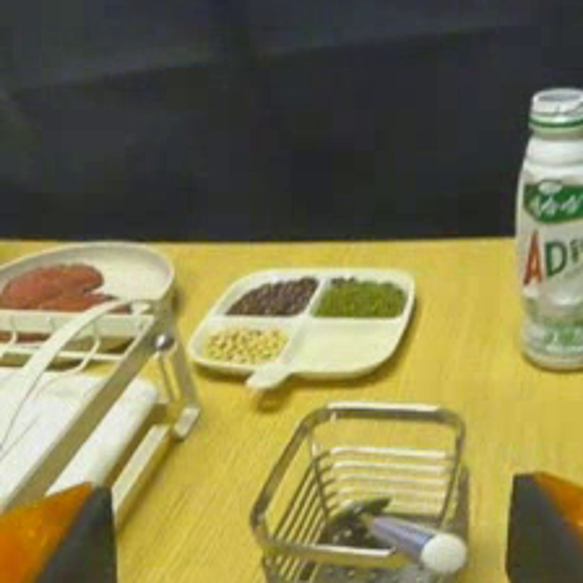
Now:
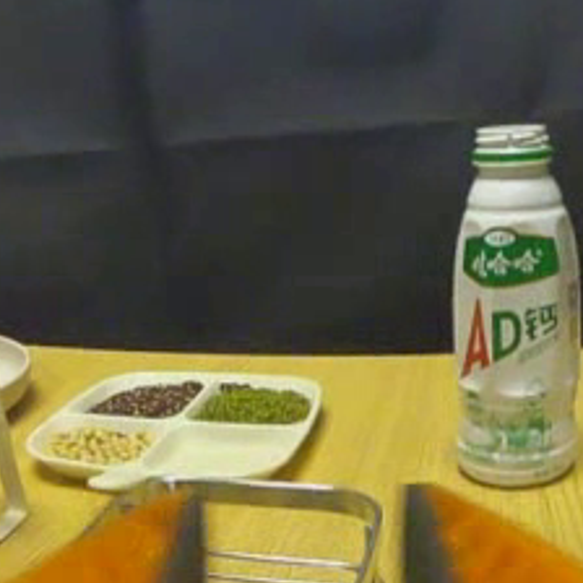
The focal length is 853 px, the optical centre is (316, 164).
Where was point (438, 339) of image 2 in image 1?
[504, 238]
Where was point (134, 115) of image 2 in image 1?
[233, 35]
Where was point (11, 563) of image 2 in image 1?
[198, 456]
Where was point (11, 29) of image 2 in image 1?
out of view
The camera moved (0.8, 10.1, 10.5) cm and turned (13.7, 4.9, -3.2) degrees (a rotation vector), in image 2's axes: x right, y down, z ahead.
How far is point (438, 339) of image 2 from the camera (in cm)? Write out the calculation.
Match in image 1: (504, 238)
Lens distortion: too large to triangulate
Estimated depth ≈ 72.8 cm
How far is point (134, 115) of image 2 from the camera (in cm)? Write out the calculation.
Match in image 1: (233, 35)
Lens distortion: too large to triangulate
Estimated depth ≈ 76.4 cm
